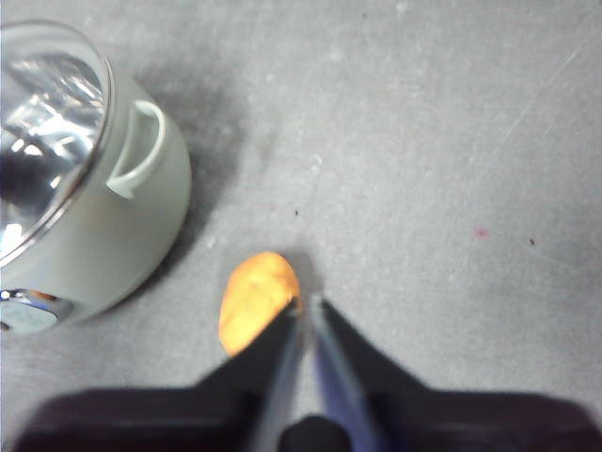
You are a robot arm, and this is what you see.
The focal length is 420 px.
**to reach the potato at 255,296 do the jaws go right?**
no

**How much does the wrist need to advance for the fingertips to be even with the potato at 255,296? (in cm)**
15.5 centimetres

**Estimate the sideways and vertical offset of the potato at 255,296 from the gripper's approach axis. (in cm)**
left by 3.8 centimetres and down by 8.8 centimetres

